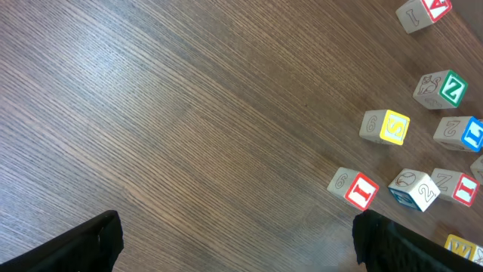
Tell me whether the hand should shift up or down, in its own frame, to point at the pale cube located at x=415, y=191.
down
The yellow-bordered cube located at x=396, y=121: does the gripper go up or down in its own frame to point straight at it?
down
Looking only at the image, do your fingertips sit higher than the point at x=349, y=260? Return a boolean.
true
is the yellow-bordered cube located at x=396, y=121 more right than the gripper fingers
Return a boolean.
true
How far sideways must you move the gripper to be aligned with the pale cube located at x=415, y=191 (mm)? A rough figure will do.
180 mm right
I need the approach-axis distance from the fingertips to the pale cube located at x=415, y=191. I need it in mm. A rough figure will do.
131 mm
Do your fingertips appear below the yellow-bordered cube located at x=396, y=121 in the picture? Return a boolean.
true
